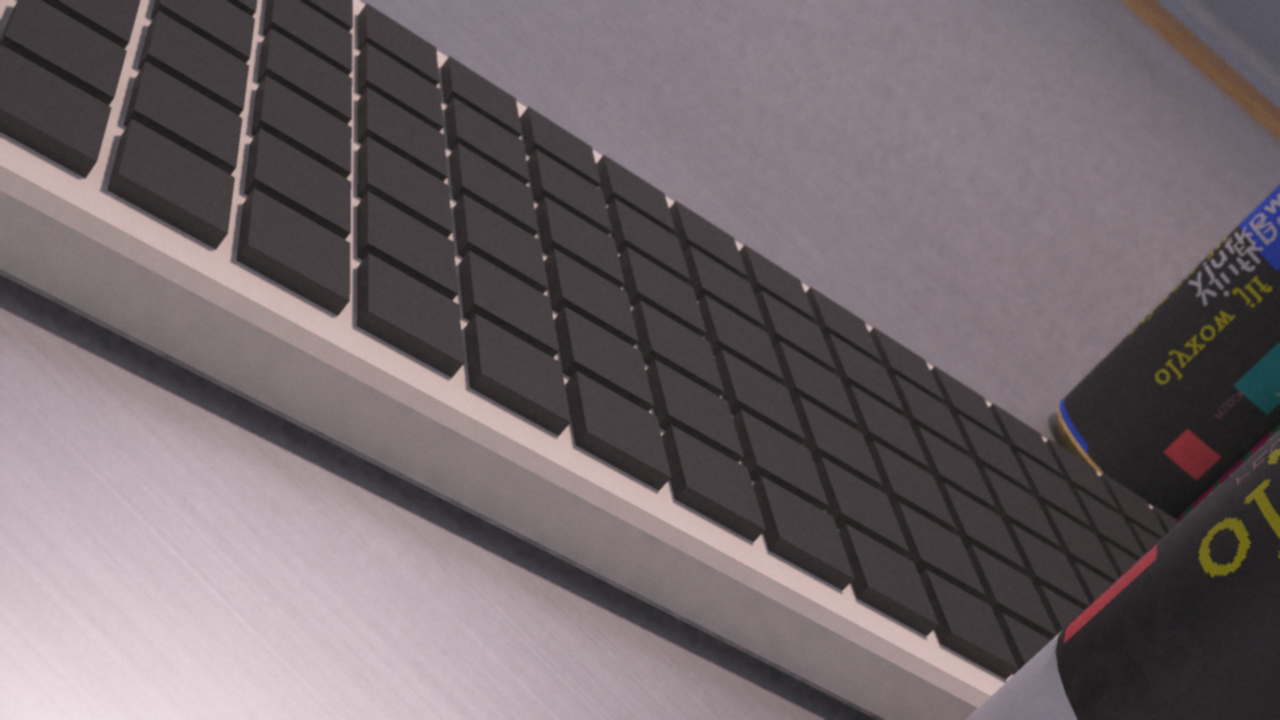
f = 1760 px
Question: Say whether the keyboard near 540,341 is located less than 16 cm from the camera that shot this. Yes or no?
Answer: no

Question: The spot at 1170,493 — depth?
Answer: 46.7 cm

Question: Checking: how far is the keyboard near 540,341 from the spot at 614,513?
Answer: 3.2 cm

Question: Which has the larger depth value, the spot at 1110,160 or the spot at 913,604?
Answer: the spot at 1110,160

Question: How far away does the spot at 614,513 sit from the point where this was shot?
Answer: 25.6 cm

